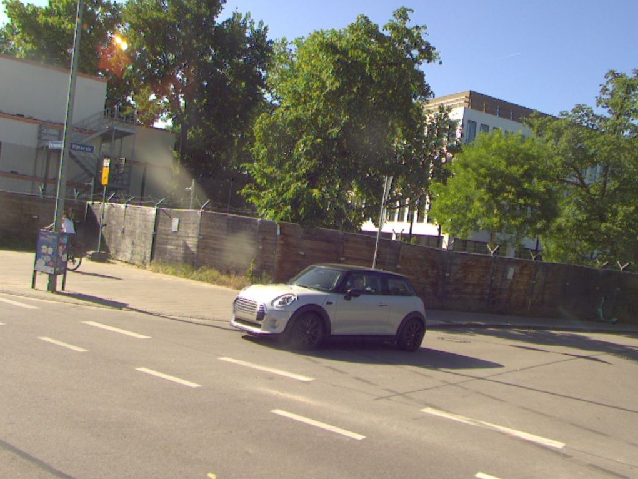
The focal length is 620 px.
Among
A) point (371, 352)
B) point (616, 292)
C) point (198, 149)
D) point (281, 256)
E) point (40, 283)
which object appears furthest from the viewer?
point (198, 149)

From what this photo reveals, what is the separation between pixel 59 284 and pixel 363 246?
9.73 meters

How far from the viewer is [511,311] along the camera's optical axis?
24283mm

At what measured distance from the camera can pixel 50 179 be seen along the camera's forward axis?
105 ft

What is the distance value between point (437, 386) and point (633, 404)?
317 cm

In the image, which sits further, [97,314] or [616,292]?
[616,292]

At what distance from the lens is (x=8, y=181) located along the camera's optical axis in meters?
31.0

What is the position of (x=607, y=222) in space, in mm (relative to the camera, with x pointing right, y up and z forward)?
(15701, 882, 33863)

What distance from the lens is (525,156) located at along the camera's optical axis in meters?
25.6

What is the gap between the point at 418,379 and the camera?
8.62 meters

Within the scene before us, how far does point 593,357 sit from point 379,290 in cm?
630

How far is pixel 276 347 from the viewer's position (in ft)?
32.0

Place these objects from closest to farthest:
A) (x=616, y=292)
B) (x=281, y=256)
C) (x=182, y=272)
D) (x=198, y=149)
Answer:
(x=281, y=256) → (x=182, y=272) → (x=616, y=292) → (x=198, y=149)

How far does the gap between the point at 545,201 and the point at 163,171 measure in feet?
103

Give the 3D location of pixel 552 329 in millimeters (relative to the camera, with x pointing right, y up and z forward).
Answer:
(8250, -3081, 21896)

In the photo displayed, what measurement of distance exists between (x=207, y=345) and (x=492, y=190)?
1828 cm

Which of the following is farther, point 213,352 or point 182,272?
point 182,272

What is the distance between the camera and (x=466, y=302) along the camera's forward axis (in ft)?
76.7

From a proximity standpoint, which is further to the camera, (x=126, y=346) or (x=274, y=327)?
(x=274, y=327)

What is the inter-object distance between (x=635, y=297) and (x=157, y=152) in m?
34.1

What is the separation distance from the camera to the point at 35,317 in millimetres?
9831

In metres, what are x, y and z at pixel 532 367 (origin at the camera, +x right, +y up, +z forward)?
(3.96, -2.28, 11.40)

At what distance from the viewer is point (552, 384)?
9.84 metres
